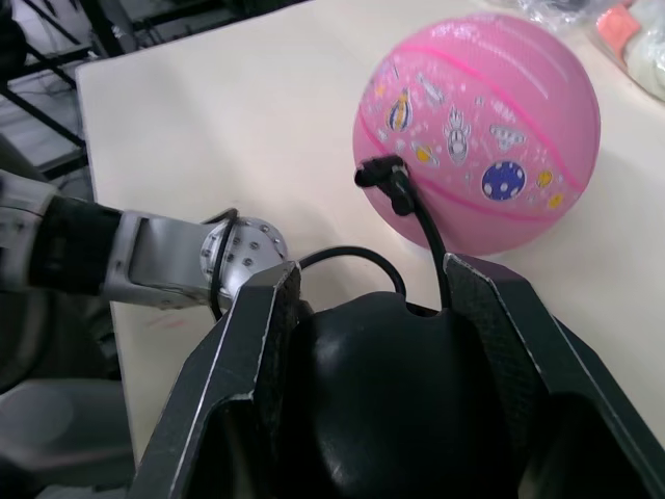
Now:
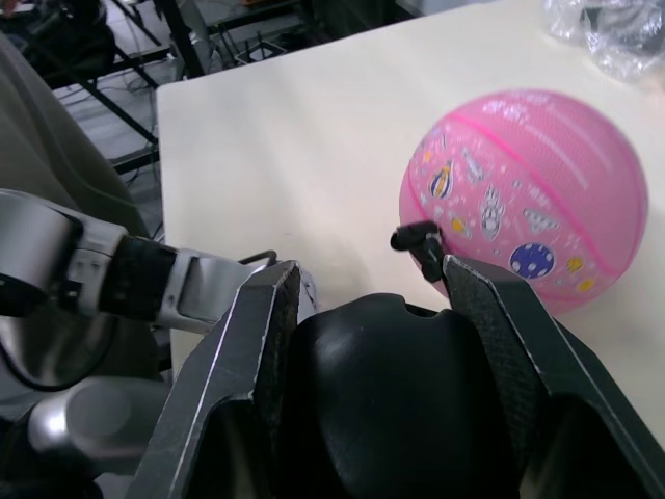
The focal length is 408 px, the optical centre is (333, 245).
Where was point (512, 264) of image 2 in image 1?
[484, 187]
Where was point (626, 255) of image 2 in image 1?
[588, 171]
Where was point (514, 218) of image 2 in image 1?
[481, 137]
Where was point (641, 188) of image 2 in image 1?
[596, 103]
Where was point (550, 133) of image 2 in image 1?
[505, 47]
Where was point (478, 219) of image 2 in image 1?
[444, 145]
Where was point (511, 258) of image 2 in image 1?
[483, 180]
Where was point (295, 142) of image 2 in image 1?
[237, 113]
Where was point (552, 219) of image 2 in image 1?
[519, 133]
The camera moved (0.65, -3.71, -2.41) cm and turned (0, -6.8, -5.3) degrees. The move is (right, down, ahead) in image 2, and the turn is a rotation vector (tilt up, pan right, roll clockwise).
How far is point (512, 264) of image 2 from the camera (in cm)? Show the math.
In image 1: (484, 187)
Lens distortion: small
Corrected for the turn = (484, 187) rotated by (0, 6.8, 5.3) degrees = (547, 201)
Shift in y = 201 - 264 = -63 px
Pixels from centre = 201 - 245 = -44 px
Depth = (focal length × move down - pixels from centre × move ahead) / shift = (408 × (-3.71) - (-44) × (-2.41)) / (-63) = (-1513.68 - 106.04) / (-63) = -1619.72 / (-63) = 25.7 cm
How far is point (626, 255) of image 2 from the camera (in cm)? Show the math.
In image 1: (588, 171)
Lens distortion: small
Corrected for the turn = (588, 171) rotated by (0, 6.8, 5.3) degrees = (668, 193)
Shift in y = 193 - 255 = -62 px
Pixels from centre = 193 - 245 = -52 px
Depth = (focal length × move down - pixels from centre × move ahead) / shift = (408 × (-3.71) - (-52) × (-2.41)) / (-62) = (-1513.68 - 125.32) / (-62) = -1639 / (-62) = 26.4 cm
